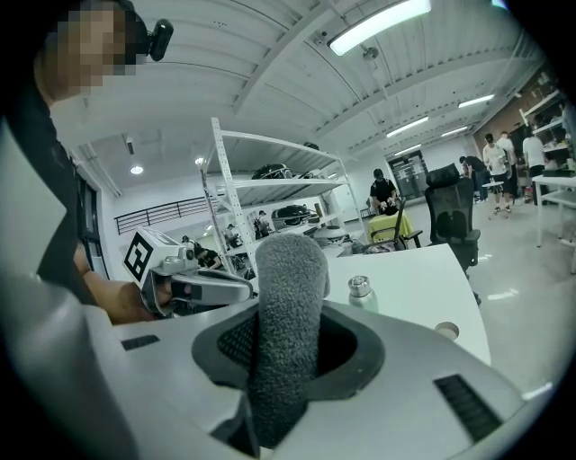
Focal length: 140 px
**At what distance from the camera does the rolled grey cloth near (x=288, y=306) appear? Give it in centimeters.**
About 6.7 cm.

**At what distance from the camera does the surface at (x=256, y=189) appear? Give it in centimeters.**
About 107.7 cm.

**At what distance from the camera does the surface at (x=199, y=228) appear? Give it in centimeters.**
About 585.3 cm.

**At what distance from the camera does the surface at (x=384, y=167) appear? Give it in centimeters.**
About 459.6 cm.

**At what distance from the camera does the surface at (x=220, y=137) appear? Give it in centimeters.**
About 76.9 cm.

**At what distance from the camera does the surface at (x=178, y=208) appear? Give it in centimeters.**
About 531.3 cm.

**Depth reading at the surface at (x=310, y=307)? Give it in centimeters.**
About 6.8 cm.

